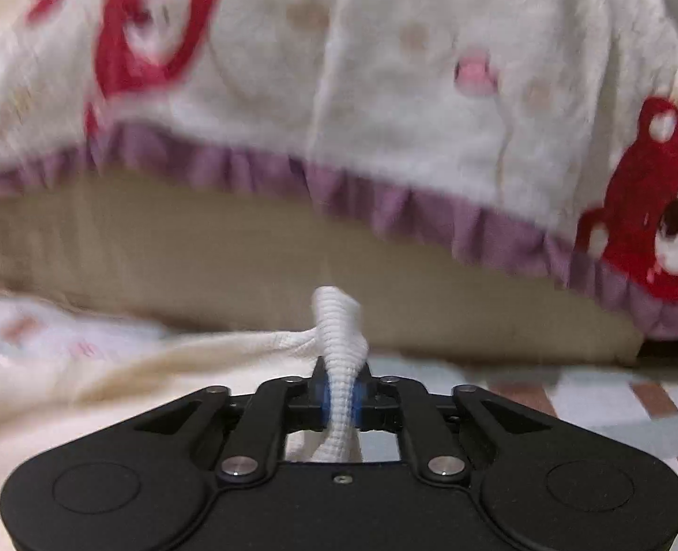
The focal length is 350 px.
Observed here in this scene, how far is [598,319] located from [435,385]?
0.23 meters

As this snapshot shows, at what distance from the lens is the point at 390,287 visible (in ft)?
1.14

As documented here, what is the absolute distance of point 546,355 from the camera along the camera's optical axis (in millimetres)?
356

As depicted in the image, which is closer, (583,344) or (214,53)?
(214,53)

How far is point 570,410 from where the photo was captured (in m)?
0.27

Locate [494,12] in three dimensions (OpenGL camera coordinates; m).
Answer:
(0.147, 0.253, -0.237)

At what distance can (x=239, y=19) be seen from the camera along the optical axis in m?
0.27

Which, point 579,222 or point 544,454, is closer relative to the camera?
point 544,454

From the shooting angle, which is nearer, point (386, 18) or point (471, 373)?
point (386, 18)

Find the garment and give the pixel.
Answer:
[88, 382]

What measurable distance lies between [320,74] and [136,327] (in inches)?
13.07

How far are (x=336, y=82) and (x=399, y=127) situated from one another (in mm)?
72

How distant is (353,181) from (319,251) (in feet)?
0.26

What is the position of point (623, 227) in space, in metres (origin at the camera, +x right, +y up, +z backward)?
(0.308, 0.056, -0.282)

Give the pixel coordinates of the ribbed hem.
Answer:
[340, 326]

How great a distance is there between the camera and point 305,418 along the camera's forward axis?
0.09m

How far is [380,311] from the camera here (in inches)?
14.11

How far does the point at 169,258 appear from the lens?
366 millimetres

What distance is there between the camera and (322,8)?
26.0 centimetres
